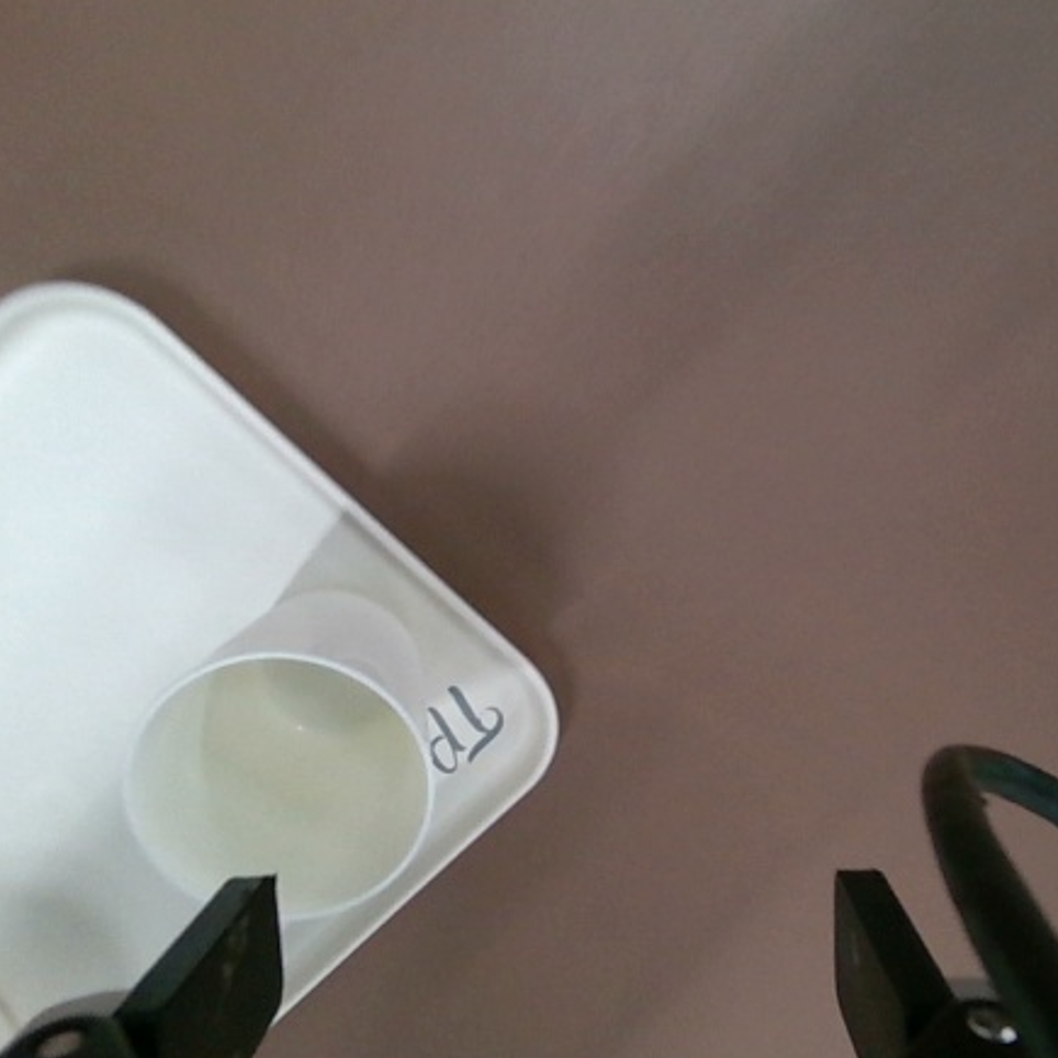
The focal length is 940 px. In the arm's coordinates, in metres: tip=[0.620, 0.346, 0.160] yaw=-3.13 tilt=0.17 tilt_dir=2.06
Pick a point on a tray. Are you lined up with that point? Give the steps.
Tray: at (74, 509)
Going straight down, the gripper lands at: (541, 592)
Error right in the image ≈ -0.145 m
Error up in the image ≈ 0.036 m
Image right, in the arm's axes = (cos(yaw), sin(yaw)) = (cos(-3.13), sin(-3.13)) = (-1.000, -0.012)
Image up, in the arm's axes = (-sin(yaw), cos(yaw)) = (0.012, -1.000)
Move = error right · image right + error up · image up = -0.145 · (-1.000, -0.012) + 0.036 · (0.012, -1.000) = (0.145, -0.034) m
New position = tip + move = (0.620, 0.346) + (0.145, -0.034) = (0.765, 0.312) m
Length of the move = √(0.145² + (-0.034)²) = 0.149 m
Lined up (within 0.02 m)? 0.149 ≥ 0.02, so no
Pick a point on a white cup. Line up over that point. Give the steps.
White cup: at (280, 760)
Going straight down, the gripper lands at: (541, 592)
Error right in the image ≈ -0.091 m
Error up in the image ≈ -0.055 m
Image right, in the arm's axes = (cos(yaw), sin(yaw)) = (cos(-3.13), sin(-3.13)) = (-1.000, -0.012)
Image up, in the arm's axes = (-sin(yaw), cos(yaw)) = (0.012, -1.000)
Move = error right · image right + error up · image up = -0.091 · (-1.000, -0.012) + (-0.055) · (0.012, -1.000) = (0.090, 0.056) m
New position = tip + move = (0.620, 0.346) + (0.090, 0.056) = (0.710, 0.402) m
Length of the move = √(0.090² + 0.056²) = 0.106 m
Lined up to begin with (within 0.02 m)? 0.106 ≥ 0.02, so no
